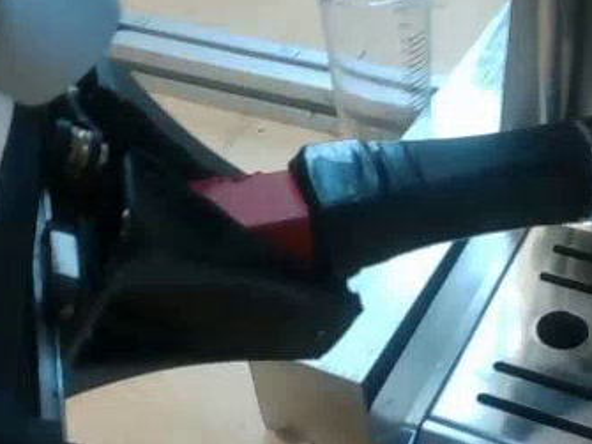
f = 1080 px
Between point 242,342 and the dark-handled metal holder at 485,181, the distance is 6.9 cm.
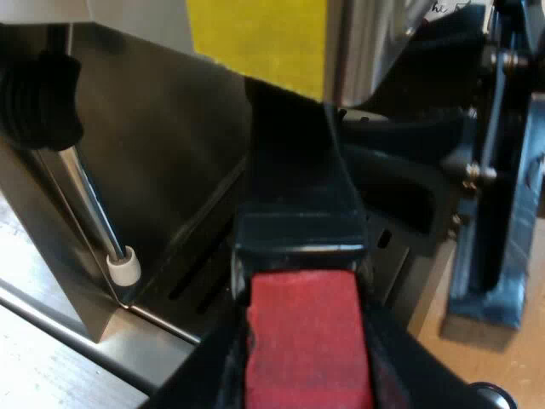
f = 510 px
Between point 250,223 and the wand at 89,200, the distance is 12.0 cm.
